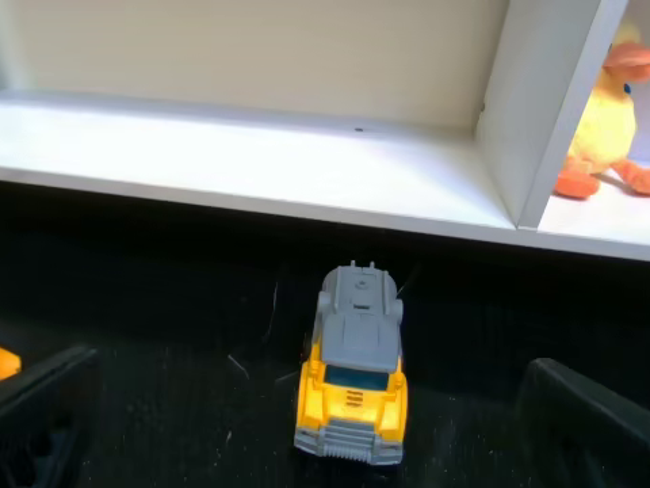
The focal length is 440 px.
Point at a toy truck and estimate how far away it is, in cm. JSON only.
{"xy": [350, 426], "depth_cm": 21.5}
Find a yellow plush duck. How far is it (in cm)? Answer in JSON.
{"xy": [603, 140], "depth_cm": 32.2}
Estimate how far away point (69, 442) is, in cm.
8.7
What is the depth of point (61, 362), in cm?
8.7
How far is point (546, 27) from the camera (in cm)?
28.3
